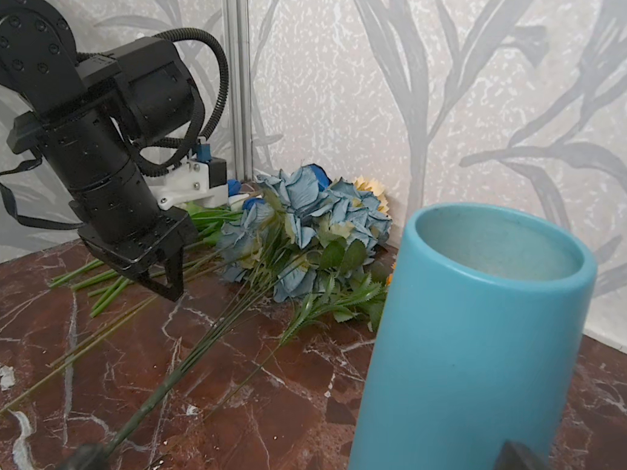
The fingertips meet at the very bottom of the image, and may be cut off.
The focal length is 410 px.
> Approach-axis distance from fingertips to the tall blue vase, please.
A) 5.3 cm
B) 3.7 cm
A)
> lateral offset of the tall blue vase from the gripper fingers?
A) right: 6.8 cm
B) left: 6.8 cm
A)
